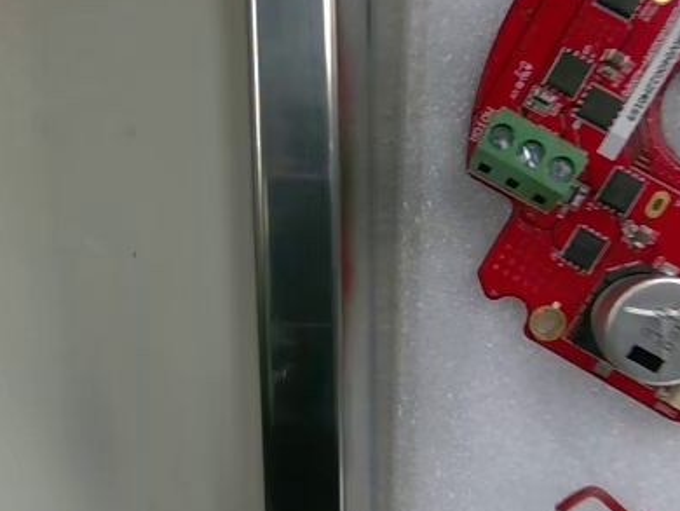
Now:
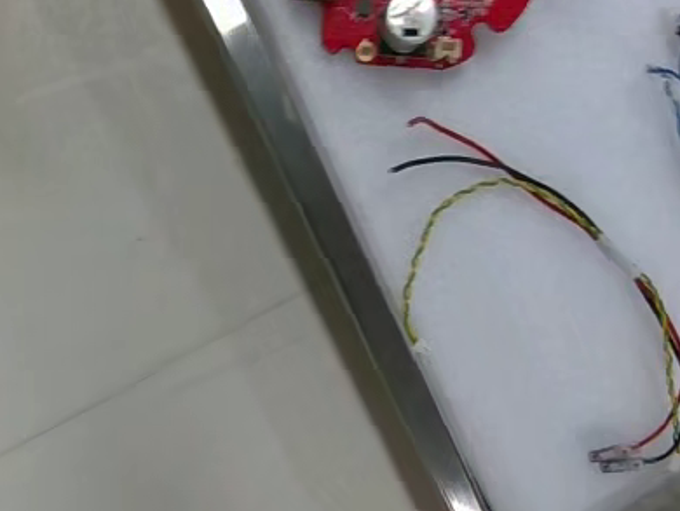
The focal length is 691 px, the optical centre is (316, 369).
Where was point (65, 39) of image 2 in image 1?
out of view
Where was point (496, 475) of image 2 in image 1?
out of view
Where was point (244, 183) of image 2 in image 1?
out of view
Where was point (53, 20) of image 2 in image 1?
out of view
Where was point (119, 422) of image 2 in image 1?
out of view
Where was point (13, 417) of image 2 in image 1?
out of view
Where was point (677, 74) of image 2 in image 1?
out of view
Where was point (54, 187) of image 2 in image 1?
out of view
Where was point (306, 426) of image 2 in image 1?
out of view
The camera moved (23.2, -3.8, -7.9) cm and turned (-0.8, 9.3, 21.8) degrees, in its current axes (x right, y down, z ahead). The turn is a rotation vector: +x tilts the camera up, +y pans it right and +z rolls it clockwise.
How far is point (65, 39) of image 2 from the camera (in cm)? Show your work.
Same point in image 1: out of view, so can't triangulate
Estimated depth ≈ 21.1 cm
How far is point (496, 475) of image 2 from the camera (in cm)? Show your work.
Same point in image 1: out of view, so can't triangulate
Estimated depth ≈ 28.1 cm
